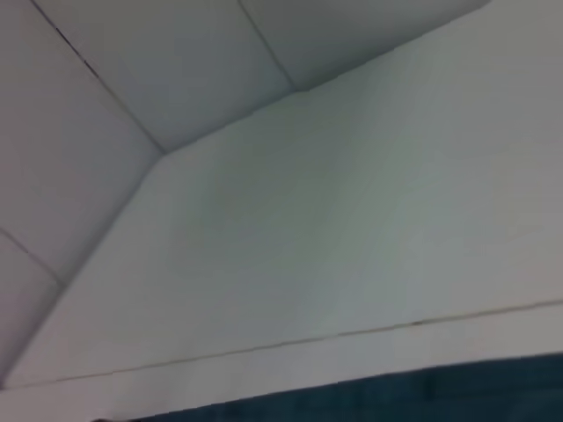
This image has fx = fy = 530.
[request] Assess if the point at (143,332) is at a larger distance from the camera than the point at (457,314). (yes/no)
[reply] Yes.
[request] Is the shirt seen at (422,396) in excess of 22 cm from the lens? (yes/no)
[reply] Yes.
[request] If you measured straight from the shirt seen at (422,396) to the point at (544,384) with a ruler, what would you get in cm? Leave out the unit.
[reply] 7.8
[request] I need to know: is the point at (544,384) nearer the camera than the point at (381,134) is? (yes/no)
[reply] Yes.
